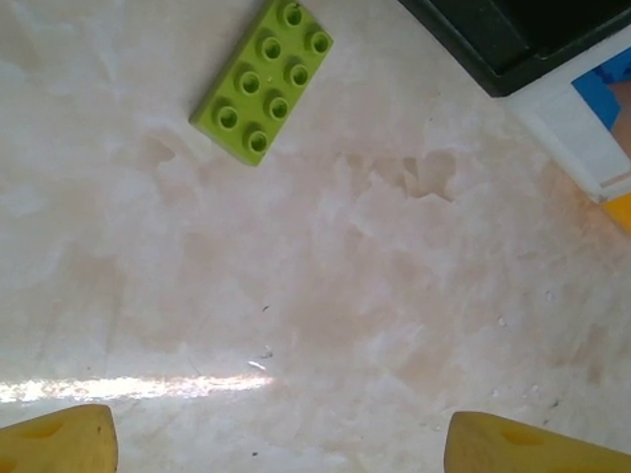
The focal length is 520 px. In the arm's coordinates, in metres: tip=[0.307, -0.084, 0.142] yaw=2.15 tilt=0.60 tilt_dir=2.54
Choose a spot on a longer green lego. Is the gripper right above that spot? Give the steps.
Longer green lego: pixel (265, 79)
Where the gripper would land: (100, 263)
Error right in the picture: about 0.065 m
Error up in the picture: about 0.070 m
Picture right, in the arm's axes = (cos(yaw), sin(yaw)) = (cos(2.15), sin(2.15)) = (-0.547, 0.837)
Picture up, in the arm's axes = (-sin(yaw), cos(yaw)) = (-0.837, -0.547)
Move = error right * picture right + error up * picture up = 0.065 * (-0.547, 0.837) + 0.070 * (-0.837, -0.547) = (-0.094, 0.016) m
Goal = tip + move = (0.307, -0.084) + (-0.094, 0.016) = (0.213, -0.068) m
Distance to move = sqrt((-0.094)^2 + 0.016^2) = 0.095 m
Lined up (within 0.02 m)? 0.095 >= 0.02, so no
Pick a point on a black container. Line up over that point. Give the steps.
Black container: pixel (530, 0)
Where the gripper would land: (100, 263)
Error right in the picture: about 0.197 m
Error up in the picture: about 0.110 m
Picture right, in the arm's axes = (cos(yaw), sin(yaw)) = (cos(2.15), sin(2.15)) = (-0.547, 0.837)
Picture up, in the arm's axes = (-sin(yaw), cos(yaw)) = (-0.837, -0.547)
Move = error right * picture right + error up * picture up = 0.197 * (-0.547, 0.837) + 0.110 * (-0.837, -0.547) = (-0.200, 0.105) m
Goal = tip + move = (0.307, -0.084) + (-0.200, 0.105) = (0.107, 0.021) m
Distance to move = sqrt((-0.200)^2 + 0.105^2) = 0.226 m
Already lined up (within 0.02 m)? 0.226 >= 0.02, so no
